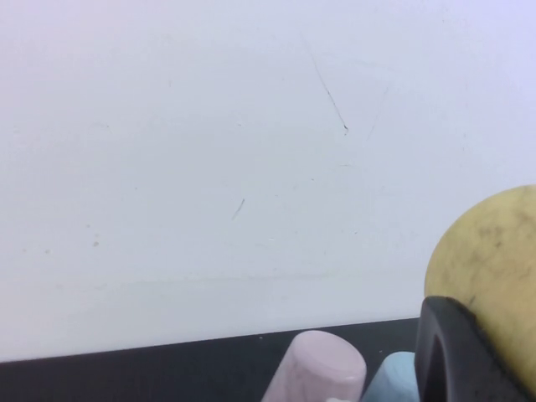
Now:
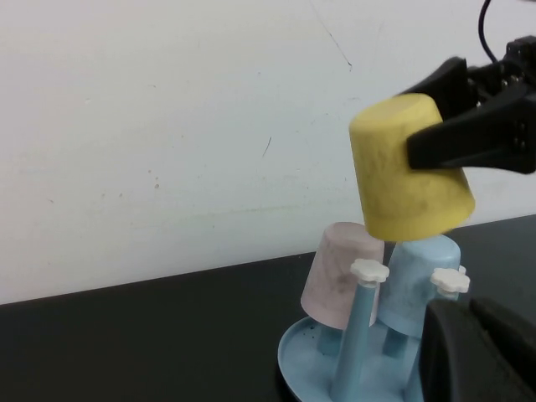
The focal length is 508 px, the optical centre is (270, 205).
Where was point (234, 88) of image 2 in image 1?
[209, 141]
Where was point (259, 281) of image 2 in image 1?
[209, 368]
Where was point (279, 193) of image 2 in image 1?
[248, 264]
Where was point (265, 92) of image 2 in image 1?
[246, 150]
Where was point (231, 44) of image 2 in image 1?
[213, 91]
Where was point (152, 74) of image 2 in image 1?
[110, 114]
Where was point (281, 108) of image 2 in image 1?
[263, 170]
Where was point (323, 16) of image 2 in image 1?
[326, 73]
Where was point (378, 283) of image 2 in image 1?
out of view
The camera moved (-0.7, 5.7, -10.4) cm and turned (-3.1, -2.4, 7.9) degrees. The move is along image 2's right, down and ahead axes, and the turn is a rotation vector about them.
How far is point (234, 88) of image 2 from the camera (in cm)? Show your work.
Match in image 1: (209, 141)
Lens distortion: small
Corrected for the turn = (209, 141) rotated by (3.1, 2.4, -7.9) degrees = (220, 121)
Disparity in y = 121 - 88 = 33 px
Pixels from centre = 121 - 205 = -84 px
Depth = (focal length × move down - pixels from centre × move ahead) / disparity = (508 × 5.7 - (-84) × (-10.4)) / 33 = (2895.6 - 873.6) / 33 = 2022 / 33 = 61.3 cm
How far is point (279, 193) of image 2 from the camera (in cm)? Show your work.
Match in image 1: (248, 264)
Lens distortion: small
Corrected for the turn = (248, 264) rotated by (3.1, 2.4, -7.9) degrees = (276, 237)
Disparity in y = 237 - 193 = 44 px
Pixels from centre = 237 - 205 = 32 px
Depth = (focal length × move down - pixels from centre × move ahead) / disparity = (508 × 5.7 - 32 × (-10.4)) / 44 = (2895.6 - (-332.8)) / 44 = 3228.4 / 44 = 73.4 cm
